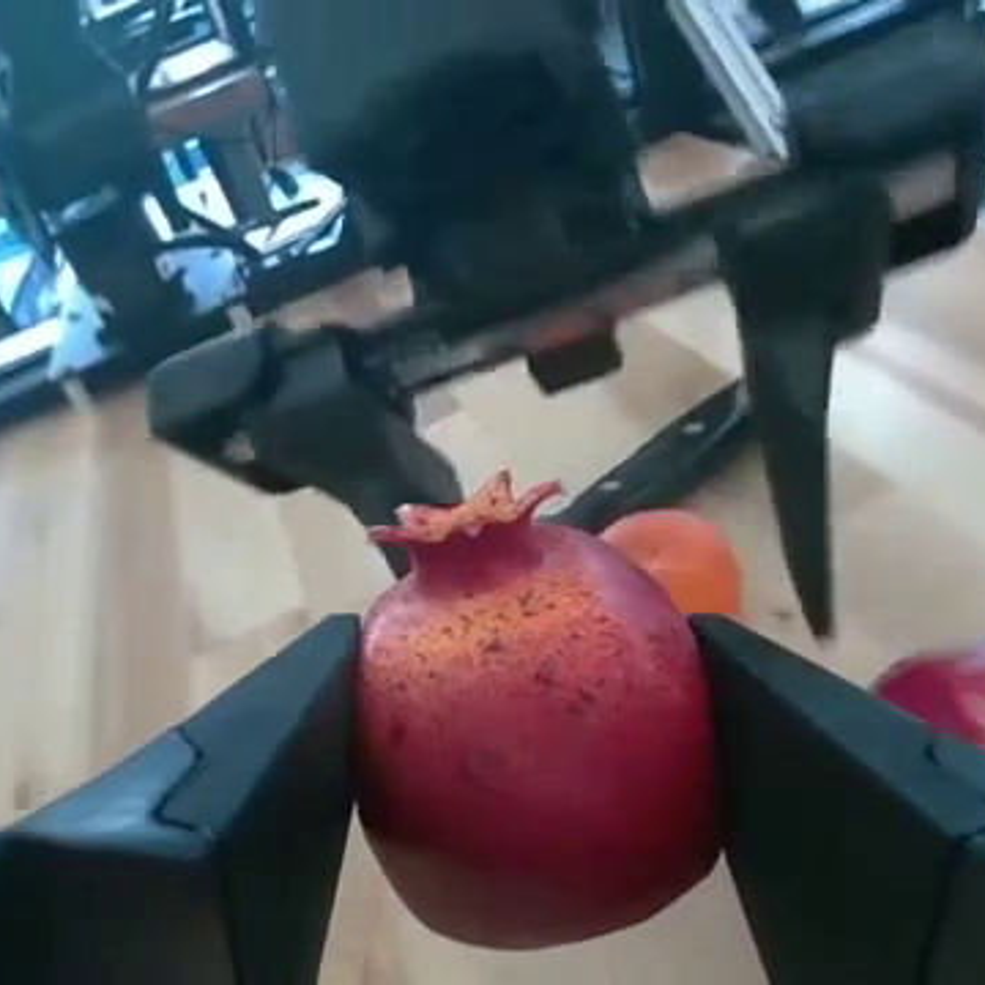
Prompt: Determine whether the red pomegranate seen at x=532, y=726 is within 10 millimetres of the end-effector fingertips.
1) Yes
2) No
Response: 2) No

